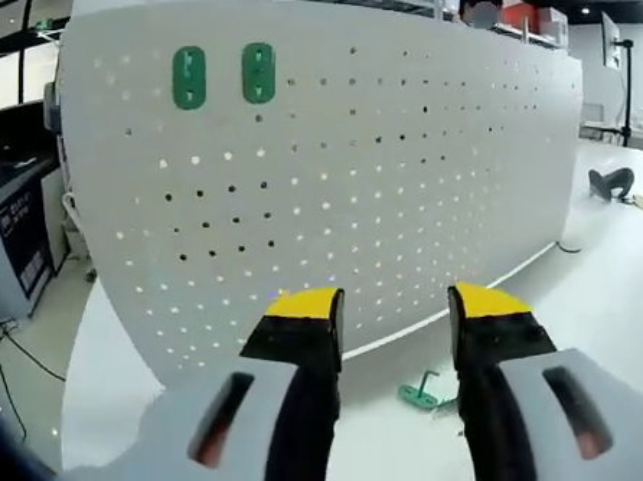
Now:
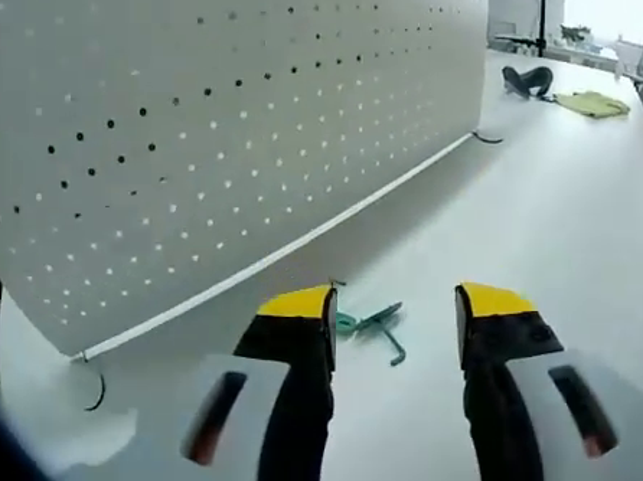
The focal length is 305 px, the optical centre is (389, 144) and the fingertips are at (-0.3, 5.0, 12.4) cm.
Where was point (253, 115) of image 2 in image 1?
[362, 227]
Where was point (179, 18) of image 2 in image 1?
[307, 144]
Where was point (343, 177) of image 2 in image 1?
[432, 279]
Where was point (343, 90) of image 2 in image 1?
[440, 204]
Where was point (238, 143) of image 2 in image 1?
[346, 247]
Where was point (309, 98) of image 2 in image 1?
[411, 214]
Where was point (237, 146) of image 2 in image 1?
[344, 249]
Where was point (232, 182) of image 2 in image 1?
[336, 277]
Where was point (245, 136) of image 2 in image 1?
[353, 241]
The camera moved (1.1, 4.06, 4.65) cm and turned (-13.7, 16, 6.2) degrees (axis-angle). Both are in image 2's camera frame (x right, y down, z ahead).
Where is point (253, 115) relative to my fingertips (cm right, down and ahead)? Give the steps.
Match in image 1: (362, 227)
Lens distortion: too large to triangulate
Depth ≈ 22.6 cm
Right of the camera ≈ -10.9 cm
Down from the camera ≈ -2.3 cm
Offset = (right, down, depth) − fingertips = (-10.9, -2.3, 22.6) − (-0.3, 5.0, 12.4) = (-10.6, -7.3, 10.2) cm
If I closed now, would that point be between the fingertips? no
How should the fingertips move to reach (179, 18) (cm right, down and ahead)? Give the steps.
Match in image 1: (307, 144)
Lens distortion: too large to triangulate
Depth ≈ 15.6 cm
Right of the camera ≈ -14.1 cm
Down from the camera ≈ -8.5 cm
Offset = (right, down, depth) − fingertips = (-14.1, -8.5, 15.6) − (-0.3, 5.0, 12.4) = (-13.8, -13.5, 3.2) cm
If I closed now, would that point be between the fingertips? no
